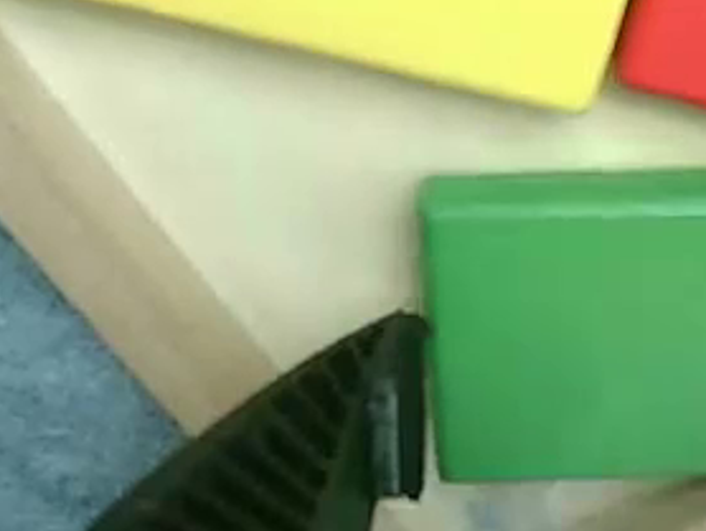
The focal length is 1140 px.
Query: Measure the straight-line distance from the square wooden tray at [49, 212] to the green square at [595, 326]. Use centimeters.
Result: 5.8 centimeters
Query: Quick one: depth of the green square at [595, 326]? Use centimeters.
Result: 11.7 centimeters
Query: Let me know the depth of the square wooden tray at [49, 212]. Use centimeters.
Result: 12.4 centimeters
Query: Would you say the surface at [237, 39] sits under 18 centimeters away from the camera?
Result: yes
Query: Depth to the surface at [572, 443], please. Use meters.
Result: 0.125 meters
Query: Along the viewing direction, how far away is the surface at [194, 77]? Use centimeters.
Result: 11.9 centimeters
